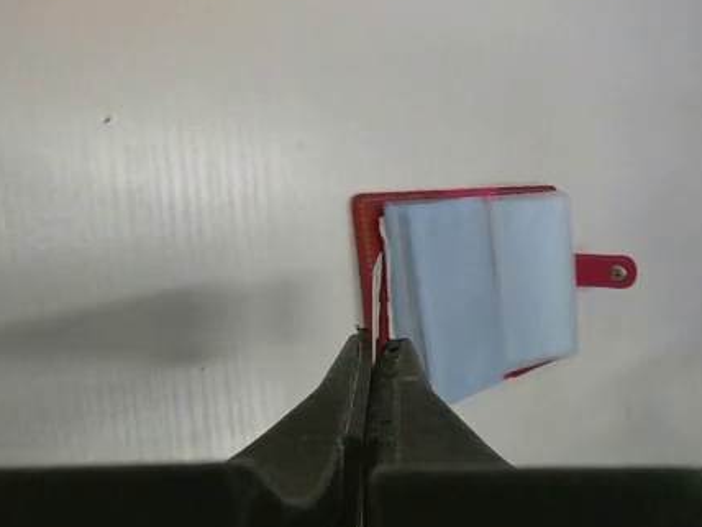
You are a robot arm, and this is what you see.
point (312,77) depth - 266 mm
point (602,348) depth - 426 mm
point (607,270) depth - 386 mm
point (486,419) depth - 337 mm
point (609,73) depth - 440 mm
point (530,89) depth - 373 mm
